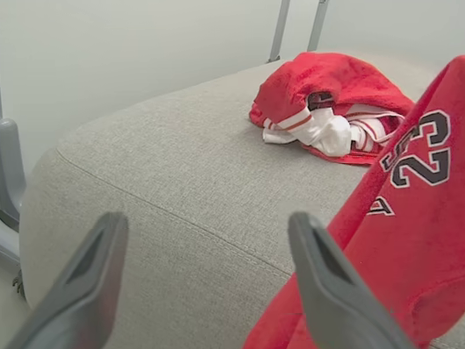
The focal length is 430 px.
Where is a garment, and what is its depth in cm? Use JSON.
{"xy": [434, 226], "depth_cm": 21.0}
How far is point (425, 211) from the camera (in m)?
0.21
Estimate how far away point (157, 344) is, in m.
0.41
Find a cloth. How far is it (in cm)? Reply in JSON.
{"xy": [329, 103], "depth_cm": 44.5}
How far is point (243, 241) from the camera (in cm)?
36.1
